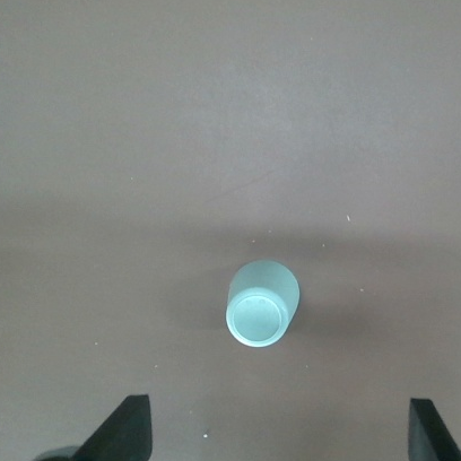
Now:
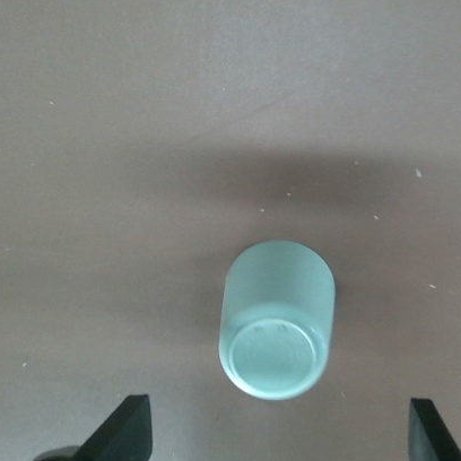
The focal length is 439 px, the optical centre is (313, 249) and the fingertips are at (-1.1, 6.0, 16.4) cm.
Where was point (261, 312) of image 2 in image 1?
[251, 292]
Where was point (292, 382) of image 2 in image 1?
[267, 335]
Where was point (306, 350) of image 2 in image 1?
[276, 316]
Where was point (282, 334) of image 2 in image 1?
[263, 305]
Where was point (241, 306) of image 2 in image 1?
[239, 290]
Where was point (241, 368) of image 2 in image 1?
[238, 326]
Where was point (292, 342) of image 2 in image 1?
[268, 311]
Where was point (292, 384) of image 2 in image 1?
[267, 337]
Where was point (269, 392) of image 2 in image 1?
[254, 341]
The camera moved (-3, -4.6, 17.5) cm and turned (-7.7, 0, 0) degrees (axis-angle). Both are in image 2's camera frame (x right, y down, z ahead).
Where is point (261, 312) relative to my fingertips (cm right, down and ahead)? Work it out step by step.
Same point in image 1: (251, 292)
Lens distortion: small
Without the rotation = (251, 292) rotated by (7.7, 0, 0) degrees = (251, 233)
Disparity in y = 233 - 312 = -79 px
Pixels from centre = 233 - 249 = -16 px
Depth = (focal length * move down - pixels from centre * move ahead) / disparity = (439 * (-4.6) - (-16) * 17.5) / (-79) = (-2019.4 - (-280)) / (-79) = -1739.4 / (-79) = 22.0 cm
Right of the camera = (x - centre x) * depth / focal length = (261 - 313) * 22.0 / 439 = -2.6 cm
Down from the camera = (y - centre y) * depth / focal length = (312 - 249) * 22.0 / 439 = 3.2 cm
Offset = (right, down, depth) - fingertips = (-2.6, 3.2, 22.0) - (-1.1, 6.0, 16.4) = (-1.5, -2.8, 5.6) cm
Between the fingers? no
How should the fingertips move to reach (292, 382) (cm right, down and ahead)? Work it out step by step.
Same point in image 1: (267, 335)
Lens distortion: small
Without the rotation = (267, 335) rotated by (7.7, 0, 0) degrees = (268, 275)
Disparity in y = 275 - 382 = -107 px
Pixels from centre = 275 - 249 = 26 px
Depth = (focal length * move down - pixels from centre * move ahead) / disparity = (439 * (-4.6) - 26 * 17.5) / (-107) = (-2019.4 - 455) / (-107) = -2474.4 / (-107) = 23.1 cm
Right of the camera = (x - centre x) * depth / focal length = (292 - 313) * 23.1 / 439 = -1.1 cm
Down from the camera = (y - centre y) * depth / focal length = (382 - 249) * 23.1 / 439 = 7.0 cm
Offset = (right, down, depth) - fingertips = (-1.1, 7.0, 23.1) - (-1.1, 6.0, 16.4) = (0.0, 1.0, 6.7) cm
Between the fingers? no
